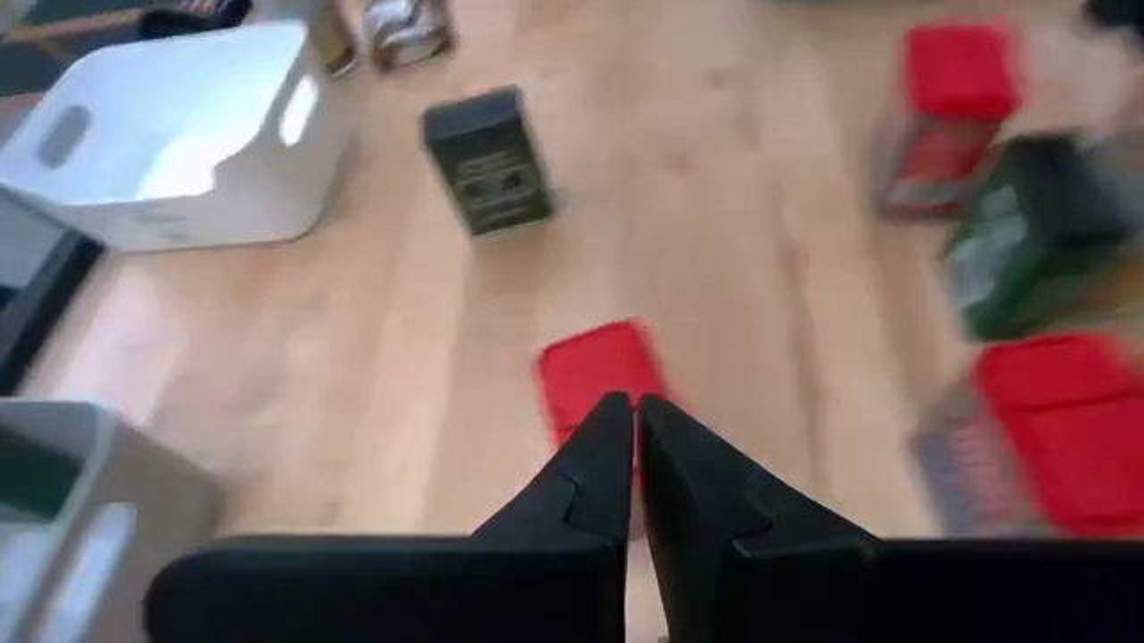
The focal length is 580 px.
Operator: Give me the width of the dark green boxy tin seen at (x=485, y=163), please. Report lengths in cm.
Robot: 5.4cm
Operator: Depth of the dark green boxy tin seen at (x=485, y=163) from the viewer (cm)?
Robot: 32.7cm
